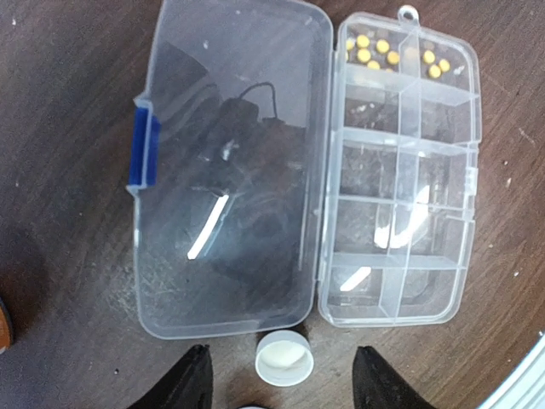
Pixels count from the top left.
Question: 90 mm — is the point at x=125, y=317 closer than that to the camera?
A. Yes
B. No
Answer: B

Question: How far does the camera sit from the point at x=477, y=286?
A. 1222 mm
B. 574 mm
C. 269 mm
D. 126 mm
Answer: D

Question: From where this photo was taken, how far away is the point at x=233, y=13?
A. 110 mm
B. 156 mm
Answer: A

Question: What's the distance from my viewpoint to the point at x=415, y=27?
A. 97 mm
B. 44 mm
Answer: A

